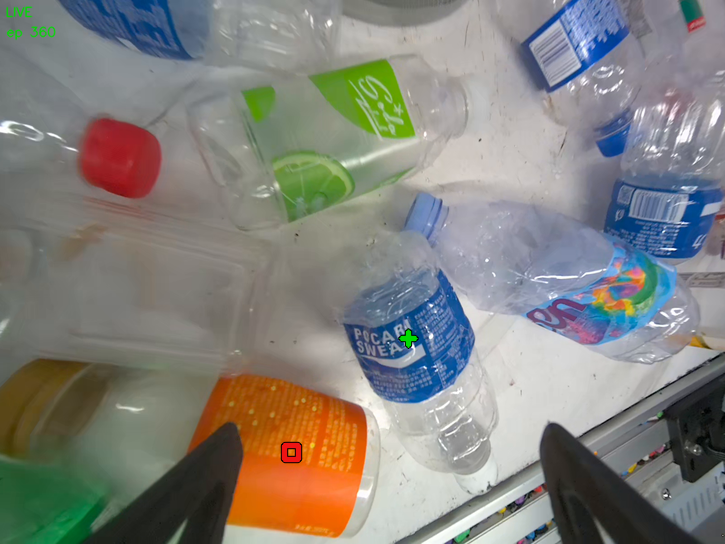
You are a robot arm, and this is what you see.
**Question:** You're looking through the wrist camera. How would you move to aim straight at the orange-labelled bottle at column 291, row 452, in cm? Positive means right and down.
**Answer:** (-4.5, 4.4)

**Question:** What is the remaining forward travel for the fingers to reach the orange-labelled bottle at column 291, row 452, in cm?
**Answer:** 2.8

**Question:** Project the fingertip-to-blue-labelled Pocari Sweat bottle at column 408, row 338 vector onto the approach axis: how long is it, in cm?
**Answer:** 5.7

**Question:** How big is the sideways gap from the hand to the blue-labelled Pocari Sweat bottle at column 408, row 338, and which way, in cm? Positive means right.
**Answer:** 0.9

